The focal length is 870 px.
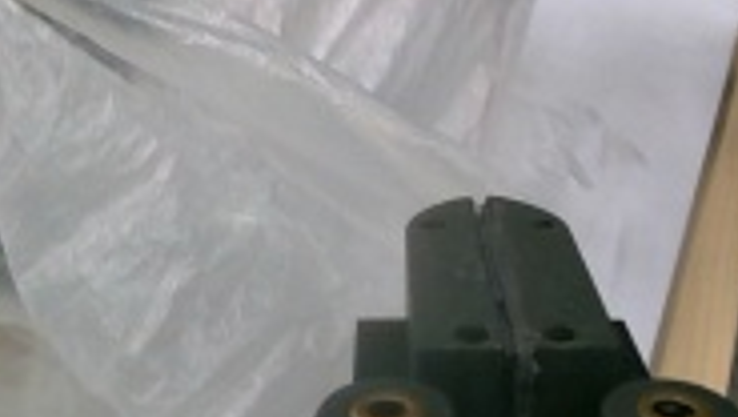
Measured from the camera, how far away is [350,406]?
0.239 feet

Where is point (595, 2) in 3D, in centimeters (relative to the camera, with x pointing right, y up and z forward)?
(12.9, 11.7, 49.3)

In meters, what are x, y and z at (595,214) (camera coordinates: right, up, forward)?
(0.088, -0.003, 0.333)

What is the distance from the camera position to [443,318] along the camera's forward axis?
8.9 cm

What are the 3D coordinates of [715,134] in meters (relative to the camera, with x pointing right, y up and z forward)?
(0.164, 0.035, 0.406)

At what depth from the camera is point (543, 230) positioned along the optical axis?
0.114 meters

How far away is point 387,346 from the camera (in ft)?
0.301

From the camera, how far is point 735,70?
462 millimetres

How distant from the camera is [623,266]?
1.016ft

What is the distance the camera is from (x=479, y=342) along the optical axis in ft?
0.274

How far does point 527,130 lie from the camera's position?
0.380 m

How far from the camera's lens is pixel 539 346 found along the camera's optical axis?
8.1 centimetres
